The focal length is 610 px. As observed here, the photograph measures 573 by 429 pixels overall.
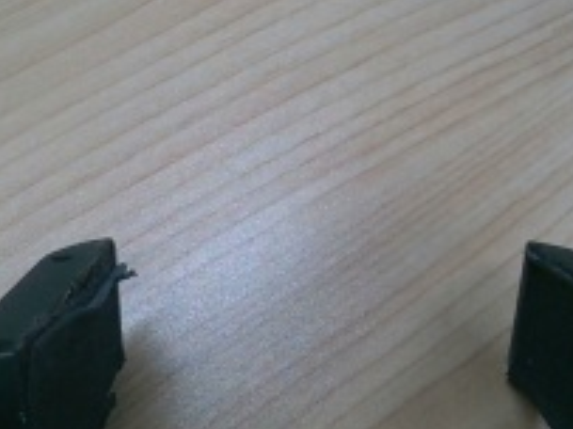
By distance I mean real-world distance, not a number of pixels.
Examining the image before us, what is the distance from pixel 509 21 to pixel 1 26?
12.4 cm

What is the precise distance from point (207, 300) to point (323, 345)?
2.3cm

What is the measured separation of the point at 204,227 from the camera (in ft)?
0.394

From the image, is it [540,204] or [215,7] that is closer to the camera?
[540,204]

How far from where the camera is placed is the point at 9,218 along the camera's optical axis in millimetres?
120

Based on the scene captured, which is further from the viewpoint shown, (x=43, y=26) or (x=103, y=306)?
(x=43, y=26)

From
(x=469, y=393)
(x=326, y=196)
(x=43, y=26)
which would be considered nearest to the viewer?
(x=469, y=393)

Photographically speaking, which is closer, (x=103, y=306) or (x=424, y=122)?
(x=103, y=306)

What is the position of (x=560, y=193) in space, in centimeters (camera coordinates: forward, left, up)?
(12.7, -5.5, 0.4)

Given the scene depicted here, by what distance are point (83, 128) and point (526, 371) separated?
0.099m

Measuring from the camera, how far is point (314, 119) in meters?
0.135

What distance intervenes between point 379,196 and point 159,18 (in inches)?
2.81

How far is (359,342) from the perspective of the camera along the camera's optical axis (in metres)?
0.109

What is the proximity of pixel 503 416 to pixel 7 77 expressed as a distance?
12.5 centimetres

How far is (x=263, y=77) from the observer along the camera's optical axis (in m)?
0.142

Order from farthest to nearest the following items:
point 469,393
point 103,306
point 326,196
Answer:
point 326,196 → point 469,393 → point 103,306

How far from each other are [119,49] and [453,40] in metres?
0.079

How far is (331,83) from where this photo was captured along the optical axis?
14.1 cm

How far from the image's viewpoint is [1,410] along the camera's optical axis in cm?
6.3

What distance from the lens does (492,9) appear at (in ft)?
0.513

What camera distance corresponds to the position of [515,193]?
0.416 ft

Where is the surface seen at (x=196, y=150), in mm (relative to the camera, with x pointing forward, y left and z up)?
(130, 19, 13)

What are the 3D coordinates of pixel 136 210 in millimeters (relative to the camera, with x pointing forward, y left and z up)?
(122, 30, 1)
